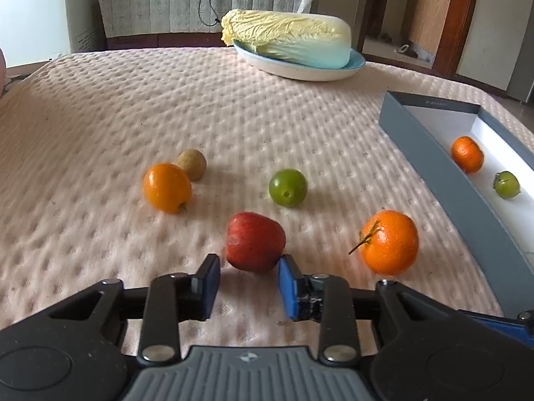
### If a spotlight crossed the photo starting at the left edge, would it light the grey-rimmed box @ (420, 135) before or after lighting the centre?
after

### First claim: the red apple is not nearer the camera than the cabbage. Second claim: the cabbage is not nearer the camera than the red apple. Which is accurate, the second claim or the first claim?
the second claim

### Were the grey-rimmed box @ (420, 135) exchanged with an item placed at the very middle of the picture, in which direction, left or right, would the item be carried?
right

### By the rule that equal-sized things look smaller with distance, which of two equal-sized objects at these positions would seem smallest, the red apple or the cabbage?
the cabbage

